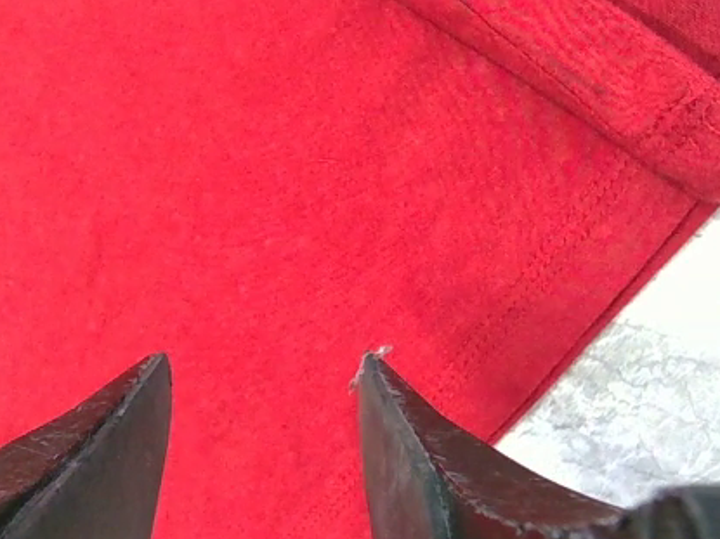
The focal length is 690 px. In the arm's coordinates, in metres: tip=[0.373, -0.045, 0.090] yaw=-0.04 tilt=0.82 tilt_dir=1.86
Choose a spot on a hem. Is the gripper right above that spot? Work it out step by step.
Hem: pixel (620, 103)
Where the gripper would land: (350, 318)
Error right in the picture ≈ 0.075 m
Error up in the picture ≈ 0.064 m
Picture right, in the arm's axes = (cos(yaw), sin(yaw)) = (cos(-0.04), sin(-0.04)) = (0.999, -0.040)
Picture up, in the arm's axes = (-sin(yaw), cos(yaw)) = (0.040, 0.999)
Move = error right × picture right + error up × picture up = 0.075 × (0.999, -0.040) + 0.064 × (0.040, 0.999) = (0.077, 0.061) m
Target = tip + move = (0.373, -0.045) + (0.077, 0.061) = (0.450, 0.016) m
Distance to move = √(0.077² + 0.061²) = 0.098 m
Lined up (within 0.02 m)? 0.098 ≥ 0.02, so no
